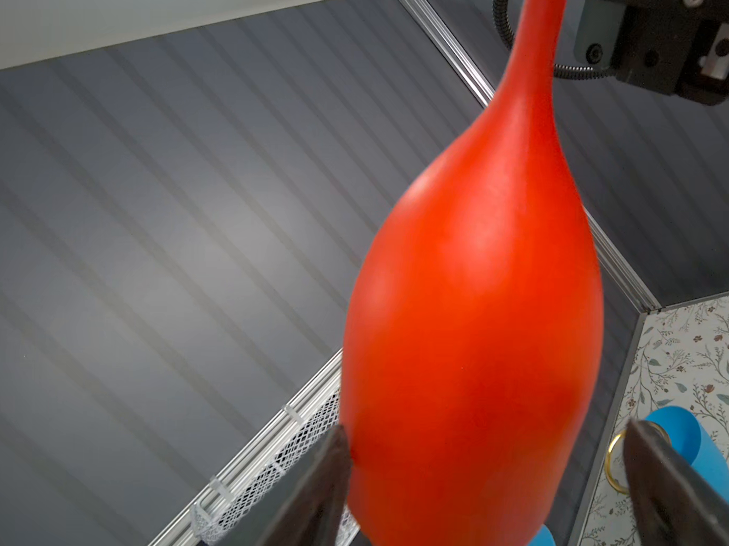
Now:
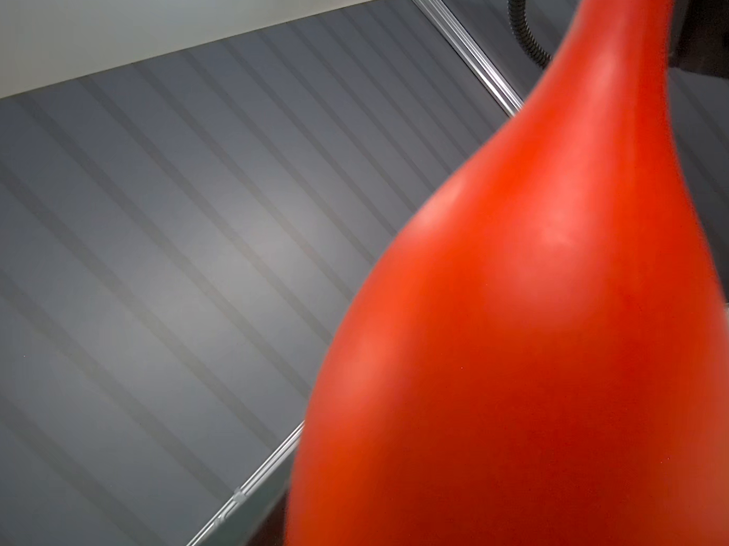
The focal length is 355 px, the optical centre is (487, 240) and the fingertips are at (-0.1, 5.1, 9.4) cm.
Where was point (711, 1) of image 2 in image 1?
[634, 30]
